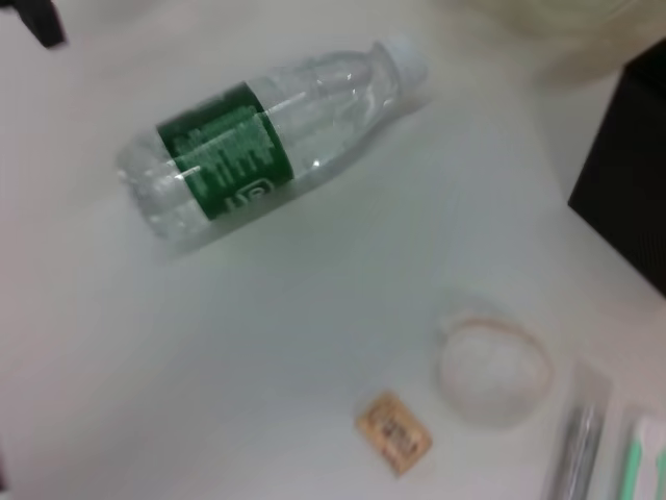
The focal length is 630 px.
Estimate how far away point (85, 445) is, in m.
0.32
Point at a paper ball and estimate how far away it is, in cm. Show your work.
Pixel: (492, 368)
Opposite edges: (445, 338), (537, 406)
Size in pixels = sqrt((537 - 445)^2 + (406 - 338)^2) = 114 px
Physical size: about 5.4 cm
Depth = focal length * physical size / size in pixels = 630 * 5.4 / 114 = 29.8 cm
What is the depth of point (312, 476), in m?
0.30
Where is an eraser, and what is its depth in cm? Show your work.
Pixel: (393, 433)
Opposite edges: (369, 403), (418, 460)
Size in pixels = sqrt((418 - 369)^2 + (460 - 403)^2) = 75 px
Physical size: about 3.5 cm
Depth = focal length * physical size / size in pixels = 630 * 3.5 / 75 = 29.4 cm
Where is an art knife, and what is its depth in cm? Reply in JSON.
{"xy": [642, 459], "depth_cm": 28.9}
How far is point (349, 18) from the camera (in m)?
0.42
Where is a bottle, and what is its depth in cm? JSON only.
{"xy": [264, 136], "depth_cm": 33.6}
